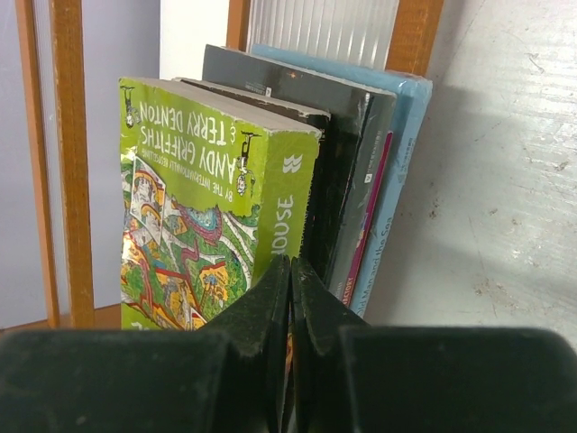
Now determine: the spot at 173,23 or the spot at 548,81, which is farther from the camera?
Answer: the spot at 173,23
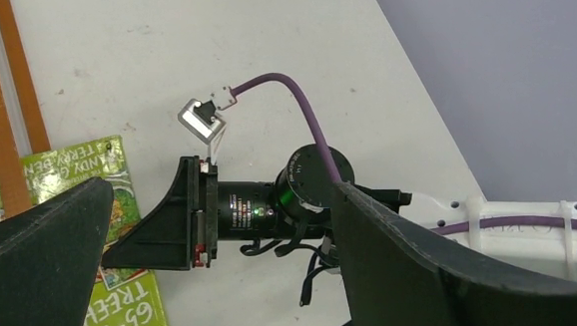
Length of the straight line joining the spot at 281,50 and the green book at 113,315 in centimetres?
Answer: 50.0 cm
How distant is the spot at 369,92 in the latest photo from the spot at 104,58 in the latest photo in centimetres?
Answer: 46.1 cm
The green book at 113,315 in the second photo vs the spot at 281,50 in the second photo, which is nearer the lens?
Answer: the green book at 113,315 in the second photo
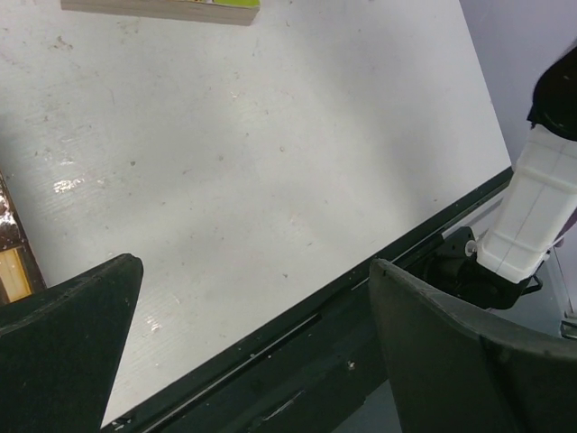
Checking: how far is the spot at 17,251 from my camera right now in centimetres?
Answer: 26.5 cm
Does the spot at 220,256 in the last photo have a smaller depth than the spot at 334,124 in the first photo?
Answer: nope
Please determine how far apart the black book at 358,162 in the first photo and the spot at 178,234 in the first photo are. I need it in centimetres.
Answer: 9.6 cm
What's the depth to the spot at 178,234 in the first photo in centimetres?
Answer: 19.3 cm
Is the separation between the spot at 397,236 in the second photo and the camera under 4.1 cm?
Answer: nope
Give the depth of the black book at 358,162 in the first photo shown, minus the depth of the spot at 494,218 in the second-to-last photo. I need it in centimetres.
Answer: -21.1 cm
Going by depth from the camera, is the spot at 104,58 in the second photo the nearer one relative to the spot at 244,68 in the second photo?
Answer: yep
